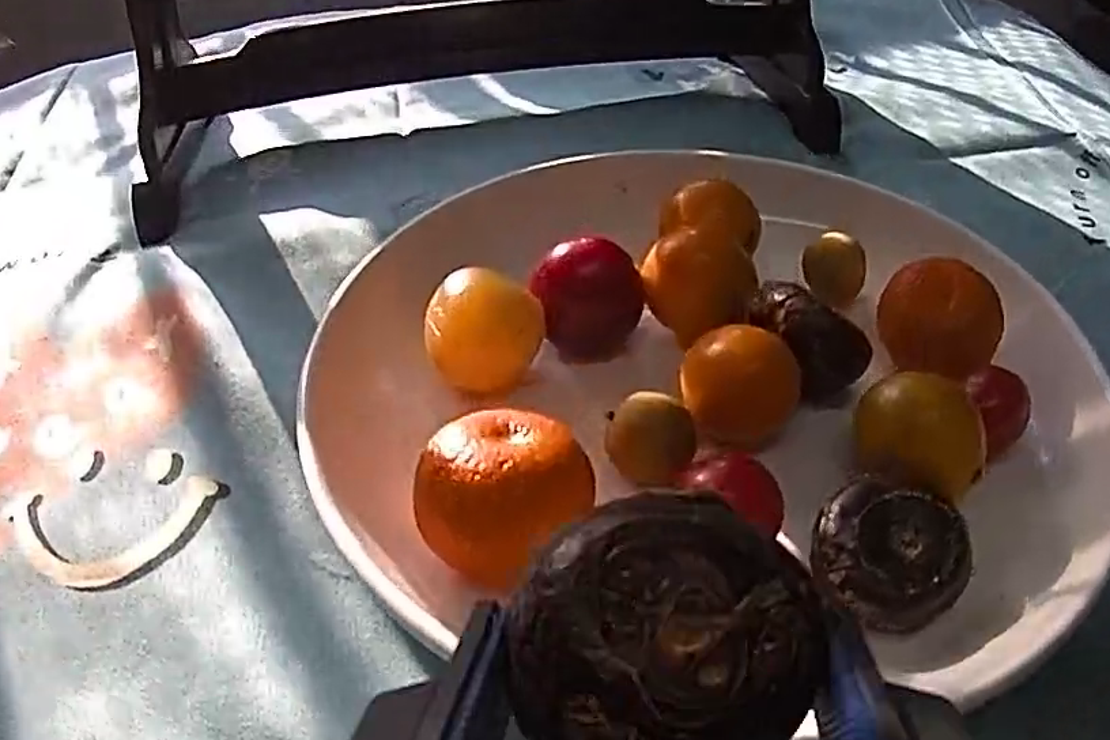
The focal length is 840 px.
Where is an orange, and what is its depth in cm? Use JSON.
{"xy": [503, 479], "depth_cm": 19.4}
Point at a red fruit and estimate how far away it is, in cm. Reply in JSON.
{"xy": [586, 289], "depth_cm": 26.9}
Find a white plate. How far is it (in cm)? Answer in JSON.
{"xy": [1048, 509], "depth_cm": 23.7}
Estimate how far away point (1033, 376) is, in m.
0.276
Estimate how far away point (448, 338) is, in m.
0.252
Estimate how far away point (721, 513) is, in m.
0.119
